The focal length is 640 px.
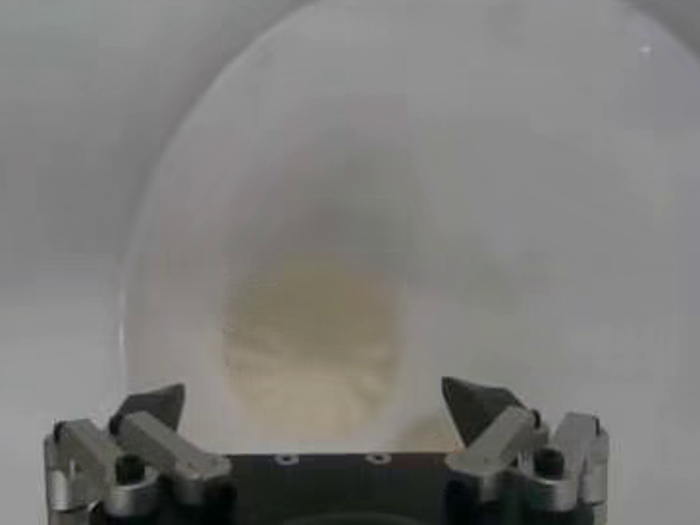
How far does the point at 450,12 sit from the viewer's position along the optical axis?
27.4 centimetres

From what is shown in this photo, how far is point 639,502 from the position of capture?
33.8 cm

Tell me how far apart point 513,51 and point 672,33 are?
70mm

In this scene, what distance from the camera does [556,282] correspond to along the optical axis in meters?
0.316

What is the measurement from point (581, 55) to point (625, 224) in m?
0.084

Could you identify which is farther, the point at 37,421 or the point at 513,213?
the point at 513,213

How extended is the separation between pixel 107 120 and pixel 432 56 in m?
0.145

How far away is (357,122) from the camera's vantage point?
282mm

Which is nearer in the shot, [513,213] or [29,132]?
[29,132]

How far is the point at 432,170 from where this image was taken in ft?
0.966

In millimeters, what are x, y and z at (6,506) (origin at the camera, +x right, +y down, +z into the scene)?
(-153, 109, 270)

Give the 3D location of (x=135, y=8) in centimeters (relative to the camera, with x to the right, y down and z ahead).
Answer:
(-9.2, -10.8, 26.1)

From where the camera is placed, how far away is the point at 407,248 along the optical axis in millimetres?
297

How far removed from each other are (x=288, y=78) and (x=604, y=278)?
0.591 feet

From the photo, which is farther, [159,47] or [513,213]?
[513,213]

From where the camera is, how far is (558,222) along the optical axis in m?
0.312

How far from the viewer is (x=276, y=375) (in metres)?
0.287

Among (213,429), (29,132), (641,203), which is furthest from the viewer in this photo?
(641,203)

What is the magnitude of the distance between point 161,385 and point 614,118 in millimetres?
241

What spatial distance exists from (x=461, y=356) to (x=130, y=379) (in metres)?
0.153

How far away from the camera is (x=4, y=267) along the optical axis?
260 mm

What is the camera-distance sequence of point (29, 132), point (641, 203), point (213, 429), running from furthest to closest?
1. point (641, 203)
2. point (213, 429)
3. point (29, 132)

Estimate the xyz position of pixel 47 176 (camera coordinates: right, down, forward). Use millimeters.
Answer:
(-130, -37, 260)
